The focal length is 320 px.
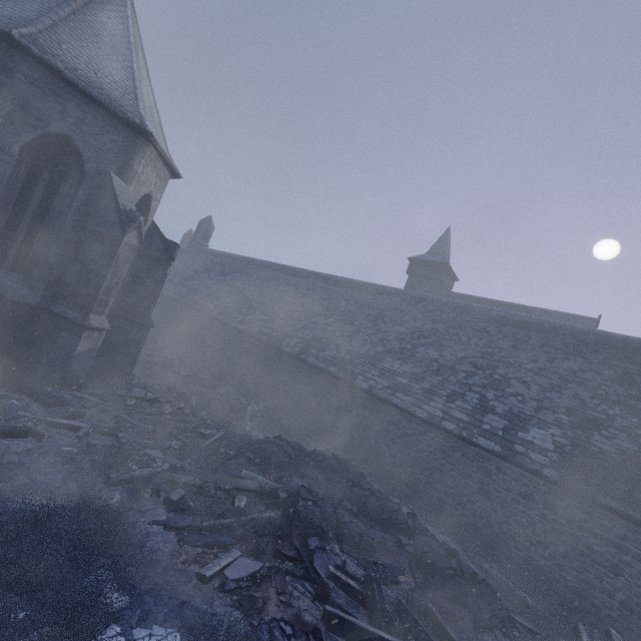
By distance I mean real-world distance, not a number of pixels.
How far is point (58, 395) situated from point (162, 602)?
19.3 feet

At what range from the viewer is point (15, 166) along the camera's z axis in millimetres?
7262

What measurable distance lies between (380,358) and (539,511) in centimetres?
769

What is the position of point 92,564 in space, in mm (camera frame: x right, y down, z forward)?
(-3030, 3243, 4262)

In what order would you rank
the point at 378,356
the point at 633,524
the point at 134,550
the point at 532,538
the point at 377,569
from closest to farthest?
1. the point at 134,550
2. the point at 377,569
3. the point at 633,524
4. the point at 532,538
5. the point at 378,356

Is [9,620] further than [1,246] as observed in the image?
No

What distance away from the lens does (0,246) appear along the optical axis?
766 centimetres

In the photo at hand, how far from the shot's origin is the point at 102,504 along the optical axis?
5281 millimetres

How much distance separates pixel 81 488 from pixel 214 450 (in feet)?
10.6

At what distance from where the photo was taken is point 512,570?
8.50 metres

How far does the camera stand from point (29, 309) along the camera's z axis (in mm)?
7977

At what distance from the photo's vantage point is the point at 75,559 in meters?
4.29

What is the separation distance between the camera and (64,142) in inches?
308

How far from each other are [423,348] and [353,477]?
7.35 metres

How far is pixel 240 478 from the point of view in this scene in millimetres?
7414

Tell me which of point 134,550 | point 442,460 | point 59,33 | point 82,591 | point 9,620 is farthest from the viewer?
point 442,460

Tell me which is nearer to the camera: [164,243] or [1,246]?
[1,246]

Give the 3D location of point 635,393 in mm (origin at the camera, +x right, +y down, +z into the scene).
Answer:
(10995, 2535, 11188)

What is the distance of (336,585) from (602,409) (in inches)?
428

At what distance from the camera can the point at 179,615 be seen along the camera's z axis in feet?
13.9

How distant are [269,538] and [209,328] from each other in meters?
17.1

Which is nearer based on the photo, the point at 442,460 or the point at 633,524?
the point at 633,524

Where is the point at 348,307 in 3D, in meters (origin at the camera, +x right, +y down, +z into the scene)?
(1.72, -0.78, 20.00)
